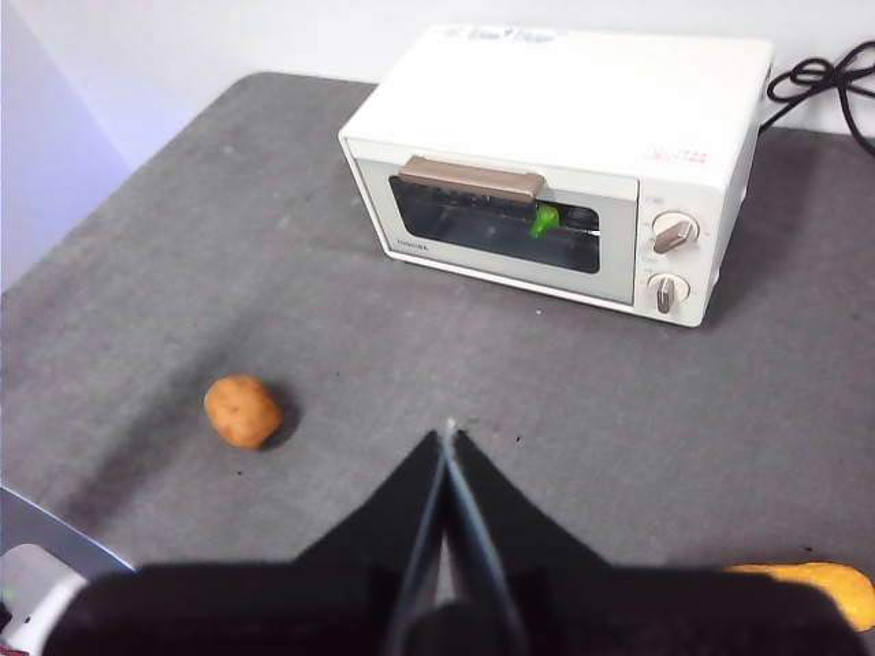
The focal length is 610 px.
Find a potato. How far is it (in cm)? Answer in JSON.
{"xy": [244, 412], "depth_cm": 60.1}
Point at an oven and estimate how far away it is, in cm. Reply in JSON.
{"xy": [547, 170], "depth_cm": 52.3}
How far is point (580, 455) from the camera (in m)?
0.567
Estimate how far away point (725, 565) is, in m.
0.490
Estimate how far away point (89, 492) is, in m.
0.639
